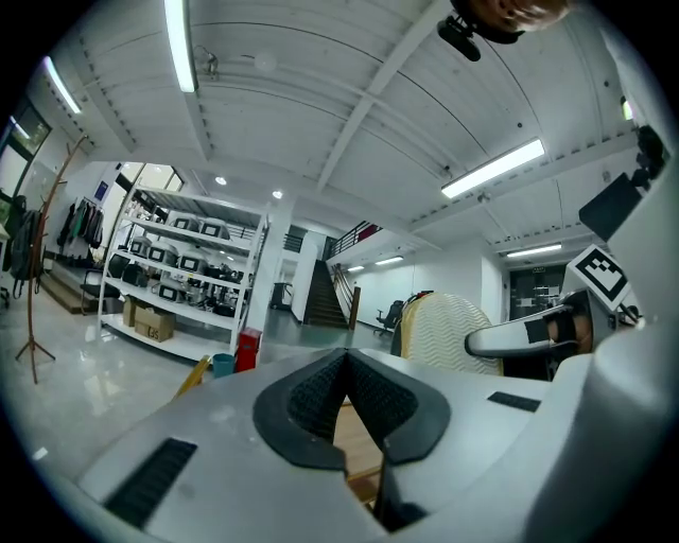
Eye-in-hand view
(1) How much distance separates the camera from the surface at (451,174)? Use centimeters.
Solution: The surface at (451,174) sits about 166.5 cm away.
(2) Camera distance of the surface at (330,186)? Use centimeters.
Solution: Looks like 247.5 cm.
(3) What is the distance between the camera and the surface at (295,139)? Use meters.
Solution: 1.637 m or so.
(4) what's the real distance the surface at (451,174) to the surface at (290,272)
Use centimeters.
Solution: Around 688.4 cm.
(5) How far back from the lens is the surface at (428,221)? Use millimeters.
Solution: The depth is 2691 mm.
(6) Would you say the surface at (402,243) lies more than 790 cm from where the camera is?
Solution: no
